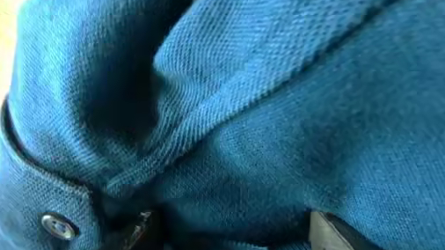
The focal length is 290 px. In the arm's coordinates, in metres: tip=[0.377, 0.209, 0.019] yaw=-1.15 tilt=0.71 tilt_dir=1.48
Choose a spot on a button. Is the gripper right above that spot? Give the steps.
Button: pixel (57, 224)
Spot straight below the gripper: (244, 221)
Offset right in the picture ≈ -0.042 m
Offset up in the picture ≈ 0.002 m
Picture right, in the arm's axes = (cos(yaw), sin(yaw)) = (cos(-1.15), sin(-1.15)) = (0.408, -0.913)
Picture up, in the arm's axes = (-sin(yaw), cos(yaw)) = (0.913, 0.408)
Move = offset right × picture right + offset up × picture up = -0.042 × (0.408, -0.913) + 0.002 × (0.913, 0.408) = (-0.015, 0.039) m
Goal = tip + move = (0.377, 0.209) + (-0.015, 0.039) = (0.362, 0.248) m
Length of the move = √((-0.015)² + 0.039²) = 0.042 m
Lined up (within 0.02 m)? 0.042 ≥ 0.02, so no
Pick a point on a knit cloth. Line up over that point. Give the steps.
Knit cloth: pixel (318, 91)
Spot straight below the gripper: (244, 221)
Offset right in the picture ≈ 0.029 m
Offset up in the picture ≈ 0.044 m
Picture right, in the arm's axes = (cos(yaw), sin(yaw)) = (cos(-1.15), sin(-1.15)) = (0.408, -0.913)
Picture up, in the arm's axes = (-sin(yaw), cos(yaw)) = (0.913, 0.408)
Move = offset right × picture right + offset up × picture up = 0.029 × (0.408, -0.913) + 0.044 × (0.913, 0.408) = (0.052, -0.009) m
Goal = tip + move = (0.377, 0.209) + (0.052, -0.009) = (0.429, 0.200) m
Length of the move = √(0.052² + (-0.009)²) = 0.053 m
Lined up already (within 0.02 m)? 0.053 ≥ 0.02, so no
